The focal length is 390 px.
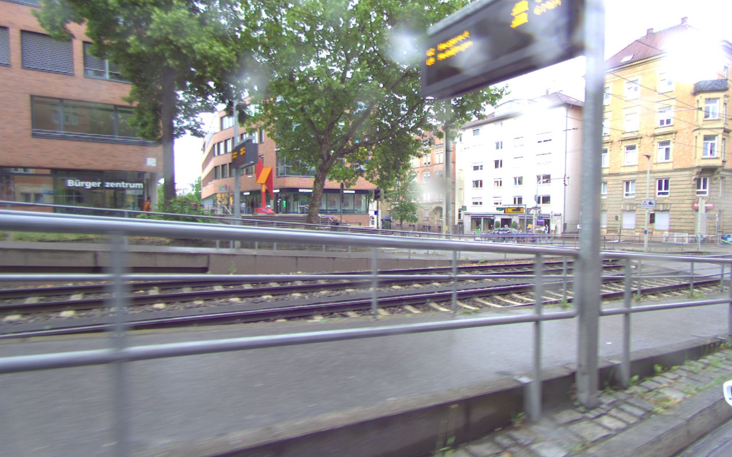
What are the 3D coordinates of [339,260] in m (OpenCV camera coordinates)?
(-0.81, 0.94, 12.02)

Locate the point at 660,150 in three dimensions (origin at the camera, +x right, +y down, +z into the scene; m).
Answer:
(32.10, -8.14, 43.05)

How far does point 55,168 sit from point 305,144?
13995 millimetres

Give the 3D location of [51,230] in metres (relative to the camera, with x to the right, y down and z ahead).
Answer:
(-11.00, 0.08, 13.62)

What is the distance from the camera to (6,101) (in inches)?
806

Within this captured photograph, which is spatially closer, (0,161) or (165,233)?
(165,233)

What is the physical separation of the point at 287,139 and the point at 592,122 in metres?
19.4

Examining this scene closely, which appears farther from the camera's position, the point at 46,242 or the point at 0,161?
the point at 0,161

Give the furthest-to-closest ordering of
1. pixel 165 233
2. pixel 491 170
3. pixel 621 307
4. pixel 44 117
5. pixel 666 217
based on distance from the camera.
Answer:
pixel 491 170, pixel 666 217, pixel 44 117, pixel 165 233, pixel 621 307

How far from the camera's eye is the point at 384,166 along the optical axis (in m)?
25.6

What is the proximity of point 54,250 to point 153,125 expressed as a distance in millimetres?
8943

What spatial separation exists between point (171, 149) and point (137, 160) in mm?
9997

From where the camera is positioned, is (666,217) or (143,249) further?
(666,217)

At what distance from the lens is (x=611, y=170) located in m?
47.1

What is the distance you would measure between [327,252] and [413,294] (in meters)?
4.38

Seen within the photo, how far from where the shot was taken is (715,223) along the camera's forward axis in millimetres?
42214

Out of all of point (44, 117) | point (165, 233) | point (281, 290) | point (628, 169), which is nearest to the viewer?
point (281, 290)

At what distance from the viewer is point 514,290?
31.0 feet

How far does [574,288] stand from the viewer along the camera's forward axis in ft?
33.6

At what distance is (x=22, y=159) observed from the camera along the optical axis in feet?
68.7

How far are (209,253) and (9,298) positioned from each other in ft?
14.0

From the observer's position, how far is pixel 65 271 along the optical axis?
846 centimetres

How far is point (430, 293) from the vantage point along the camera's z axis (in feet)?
27.4
